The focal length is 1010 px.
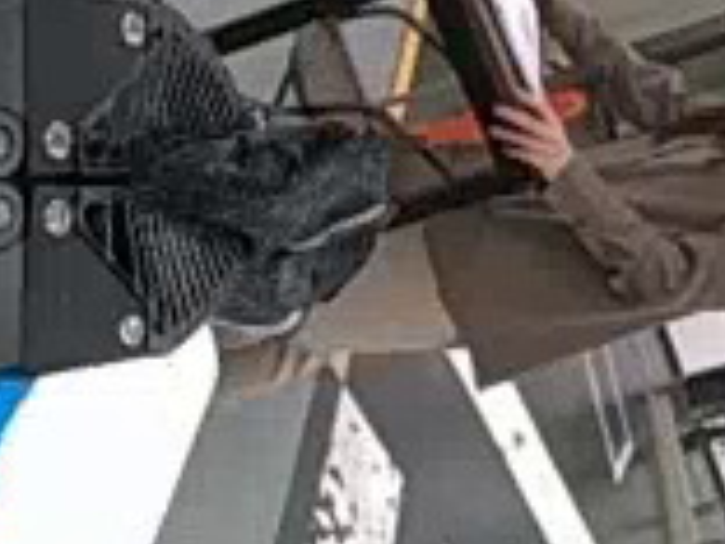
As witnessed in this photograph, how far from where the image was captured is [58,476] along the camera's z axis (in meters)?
0.638

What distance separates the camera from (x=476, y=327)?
1.500 metres

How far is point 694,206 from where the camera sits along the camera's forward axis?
1408mm

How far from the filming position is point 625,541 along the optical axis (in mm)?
5995

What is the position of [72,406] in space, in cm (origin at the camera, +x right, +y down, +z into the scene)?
(-16.9, 7.9, 66.5)

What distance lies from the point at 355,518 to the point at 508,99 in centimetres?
175.7

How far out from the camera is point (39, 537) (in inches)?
24.12

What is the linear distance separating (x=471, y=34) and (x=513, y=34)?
0.080 m

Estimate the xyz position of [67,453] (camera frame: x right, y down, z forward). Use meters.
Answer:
(-0.167, 0.104, 0.652)

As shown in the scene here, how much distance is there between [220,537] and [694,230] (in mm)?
1216

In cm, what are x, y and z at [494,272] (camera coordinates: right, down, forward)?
(19.5, 0.0, 146.6)

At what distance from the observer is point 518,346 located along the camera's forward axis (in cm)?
150.6

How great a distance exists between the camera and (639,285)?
1378mm

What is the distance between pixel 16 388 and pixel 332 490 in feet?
7.465

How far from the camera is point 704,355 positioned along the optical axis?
8424mm

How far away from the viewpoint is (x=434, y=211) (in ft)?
4.873
